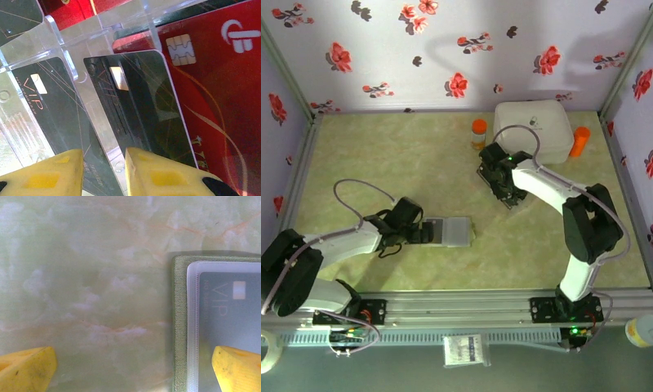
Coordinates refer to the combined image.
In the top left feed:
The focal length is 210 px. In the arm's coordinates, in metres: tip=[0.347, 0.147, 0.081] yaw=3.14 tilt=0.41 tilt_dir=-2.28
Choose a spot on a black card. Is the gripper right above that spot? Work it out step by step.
Black card: at (44, 109)
Where the gripper would land: (102, 154)
Gap right in the picture ~ -0.025 m
Gap up in the picture ~ 0.019 m
Picture right, in the arm's axes = (cos(yaw), sin(yaw)) = (cos(3.14), sin(3.14)) = (-1.000, 0.002)
Picture up, in the arm's axes = (-sin(yaw), cos(yaw)) = (-0.002, -1.000)
Move = gap right * picture right + gap up * picture up = -0.025 * (-1.000, 0.002) + 0.019 * (-0.002, -1.000) = (0.025, -0.019) m
Target = tip + move = (0.347, 0.147) + (0.025, -0.019) = (0.372, 0.128) m
Length of the move = sqrt(0.025**2 + (-0.019)**2) = 0.031 m
Lined up (within 0.02 m)? 0.031 >= 0.02, so no
